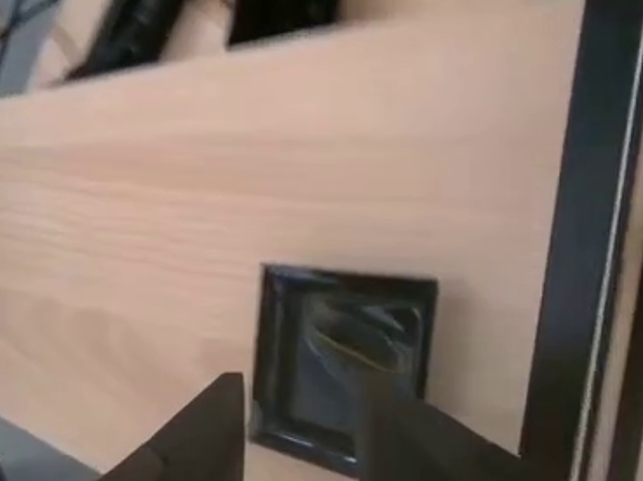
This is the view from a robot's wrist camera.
find the forward offset of the black mini plate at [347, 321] from the fingertips along the tool axis
Give it in cm. -> 7 cm
Tell me the sideways distance I'd have to cover to line up with the black mini plate. Give it in cm. -> Right 2 cm
